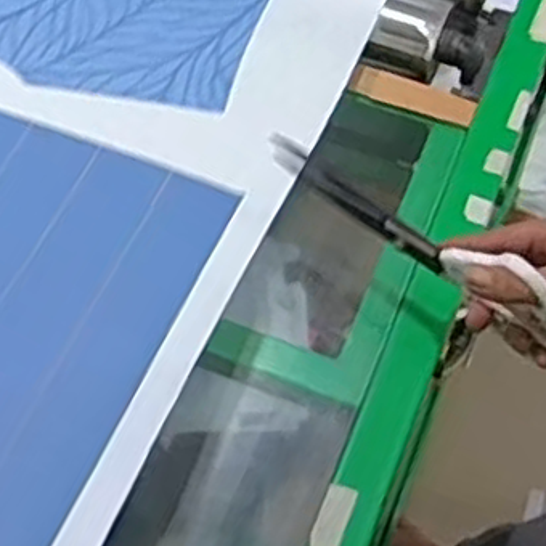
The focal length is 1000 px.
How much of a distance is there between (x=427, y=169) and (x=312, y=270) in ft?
1.029

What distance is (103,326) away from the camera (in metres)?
0.934

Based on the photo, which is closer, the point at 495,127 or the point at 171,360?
the point at 171,360

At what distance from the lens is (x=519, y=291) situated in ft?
1.916

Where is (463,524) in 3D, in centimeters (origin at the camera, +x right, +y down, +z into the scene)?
(29.7, 39.2, 154.9)

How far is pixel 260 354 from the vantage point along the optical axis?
75.7cm

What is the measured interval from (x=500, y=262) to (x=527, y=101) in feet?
0.888

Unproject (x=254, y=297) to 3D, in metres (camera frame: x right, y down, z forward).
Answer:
(-0.019, 0.026, 1.049)

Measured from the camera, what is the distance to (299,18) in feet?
2.750

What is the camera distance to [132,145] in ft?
2.597

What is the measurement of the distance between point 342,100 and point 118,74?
185 mm

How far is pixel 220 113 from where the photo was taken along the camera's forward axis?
2.638ft

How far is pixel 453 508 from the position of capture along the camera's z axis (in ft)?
5.098

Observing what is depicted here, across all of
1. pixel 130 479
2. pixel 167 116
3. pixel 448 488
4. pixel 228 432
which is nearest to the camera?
pixel 130 479

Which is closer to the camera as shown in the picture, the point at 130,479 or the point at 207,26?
the point at 130,479

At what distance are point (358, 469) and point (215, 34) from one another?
383mm

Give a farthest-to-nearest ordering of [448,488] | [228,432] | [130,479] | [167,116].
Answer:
[448,488] > [228,432] > [167,116] > [130,479]

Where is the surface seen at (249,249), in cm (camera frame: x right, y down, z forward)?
(-1.7, -1.7, 74.7)

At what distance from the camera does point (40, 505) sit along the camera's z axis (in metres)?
0.858

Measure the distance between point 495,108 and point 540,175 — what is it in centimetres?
90.7

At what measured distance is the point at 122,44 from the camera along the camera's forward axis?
84.4cm

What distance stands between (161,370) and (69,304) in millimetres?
230

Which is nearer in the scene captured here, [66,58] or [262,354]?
[262,354]
